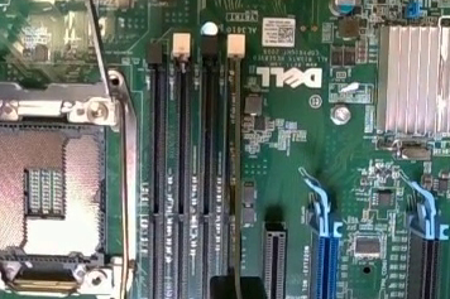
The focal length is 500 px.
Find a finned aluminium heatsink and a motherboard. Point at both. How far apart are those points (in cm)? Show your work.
Finned aluminium heatsink: at (440, 81), depth ≈ 19.2 cm
Motherboard: at (142, 68), depth ≈ 20.5 cm
Gap across the image ≈ 11.7 cm
Depth gap = 20.5 − 19.2 = 1.3 cm
Distance = √(gap across the image² + depth gap²) = √(11.7² + 1.3²) = 11.8 cm
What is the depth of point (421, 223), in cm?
19.5
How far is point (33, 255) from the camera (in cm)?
21.1
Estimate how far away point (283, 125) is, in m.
0.205
